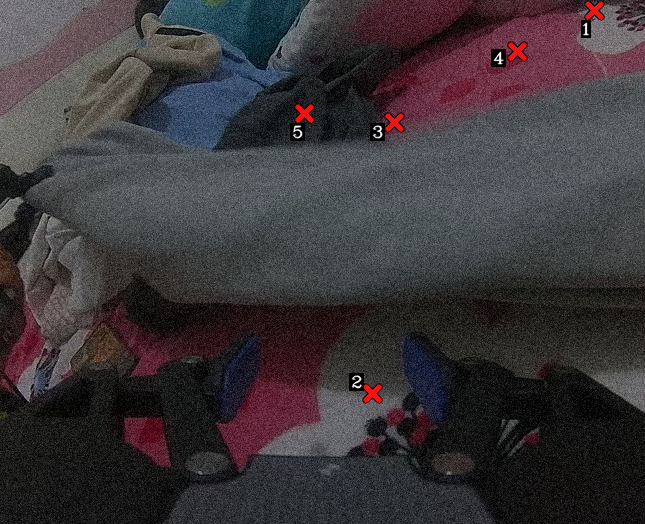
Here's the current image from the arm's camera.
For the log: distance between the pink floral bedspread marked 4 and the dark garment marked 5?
10.4 inches.

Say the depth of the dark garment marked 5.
16.2 inches.

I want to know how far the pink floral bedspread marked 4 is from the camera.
16.0 inches.

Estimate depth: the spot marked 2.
8.2 inches.

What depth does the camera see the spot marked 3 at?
17.7 inches.

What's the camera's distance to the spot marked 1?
14.3 inches.

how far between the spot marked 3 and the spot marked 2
13.2 inches.

